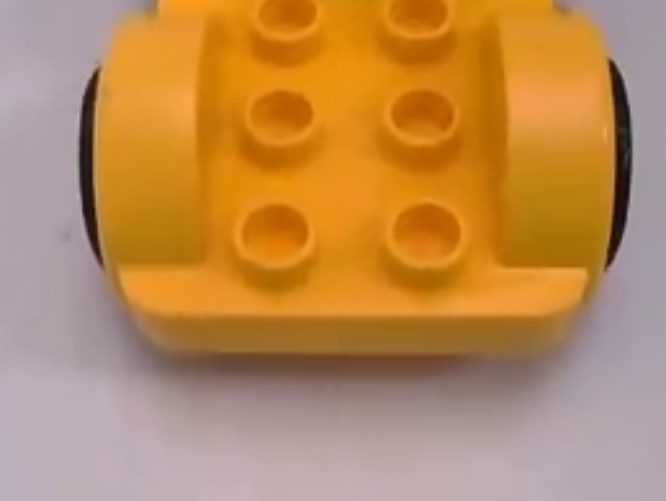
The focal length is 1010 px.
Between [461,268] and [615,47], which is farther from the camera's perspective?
[615,47]

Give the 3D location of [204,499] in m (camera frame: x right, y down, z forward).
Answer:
(-0.015, 0.030, 0.118)

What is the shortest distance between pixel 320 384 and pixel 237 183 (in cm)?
2.9

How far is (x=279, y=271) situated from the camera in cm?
10.6

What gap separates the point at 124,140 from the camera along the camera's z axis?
0.107 metres

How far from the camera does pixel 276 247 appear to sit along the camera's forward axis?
0.109m

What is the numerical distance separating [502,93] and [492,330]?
0.084 ft

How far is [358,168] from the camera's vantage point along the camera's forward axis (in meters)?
0.114

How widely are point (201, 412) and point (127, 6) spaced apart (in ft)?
0.234

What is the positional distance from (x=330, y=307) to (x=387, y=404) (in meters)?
0.022

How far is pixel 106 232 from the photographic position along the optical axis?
109 mm

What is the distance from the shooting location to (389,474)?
0.391ft

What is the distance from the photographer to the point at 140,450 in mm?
121

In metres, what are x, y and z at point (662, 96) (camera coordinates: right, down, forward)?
(0.048, -0.023, 0.149)

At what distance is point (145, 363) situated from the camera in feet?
0.418

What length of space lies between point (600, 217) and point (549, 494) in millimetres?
34

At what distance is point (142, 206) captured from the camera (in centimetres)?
10.7

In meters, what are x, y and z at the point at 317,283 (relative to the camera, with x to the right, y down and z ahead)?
(-0.002, 0.004, 0.108)
